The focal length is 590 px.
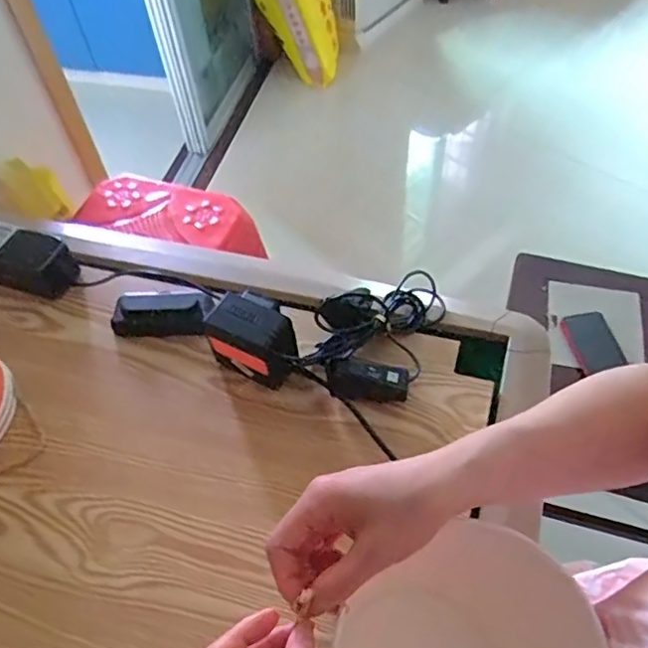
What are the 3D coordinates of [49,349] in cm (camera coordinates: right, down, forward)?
(-29.4, 3.3, 64.7)

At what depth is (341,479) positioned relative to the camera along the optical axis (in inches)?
12.65

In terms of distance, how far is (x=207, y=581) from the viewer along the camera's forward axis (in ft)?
1.551

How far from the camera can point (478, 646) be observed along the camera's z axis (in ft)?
1.091

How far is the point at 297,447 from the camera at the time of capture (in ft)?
1.821

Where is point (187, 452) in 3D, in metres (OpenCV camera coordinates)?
(-0.130, 0.126, 0.554)

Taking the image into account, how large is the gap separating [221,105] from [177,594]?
2041mm

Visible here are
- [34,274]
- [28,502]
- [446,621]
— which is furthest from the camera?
[34,274]

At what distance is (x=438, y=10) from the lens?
2662 millimetres

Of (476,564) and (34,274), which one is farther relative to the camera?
(34,274)

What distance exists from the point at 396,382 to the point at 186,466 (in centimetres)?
21.4

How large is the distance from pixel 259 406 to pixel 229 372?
51 millimetres

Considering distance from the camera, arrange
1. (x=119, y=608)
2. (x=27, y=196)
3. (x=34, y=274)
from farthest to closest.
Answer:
(x=27, y=196) → (x=34, y=274) → (x=119, y=608)

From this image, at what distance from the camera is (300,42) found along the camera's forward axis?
2.338m

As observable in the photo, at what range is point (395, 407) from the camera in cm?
57.1

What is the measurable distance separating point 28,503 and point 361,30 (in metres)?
2.501

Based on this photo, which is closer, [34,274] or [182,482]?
[182,482]

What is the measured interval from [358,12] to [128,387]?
2.357 metres

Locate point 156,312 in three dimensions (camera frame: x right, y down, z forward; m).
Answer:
(-0.177, -0.006, 0.645)

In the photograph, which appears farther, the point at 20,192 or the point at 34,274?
the point at 20,192

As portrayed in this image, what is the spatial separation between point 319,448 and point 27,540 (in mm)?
272

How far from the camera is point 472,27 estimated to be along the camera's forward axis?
2.608 meters

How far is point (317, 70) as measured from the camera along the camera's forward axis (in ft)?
7.830
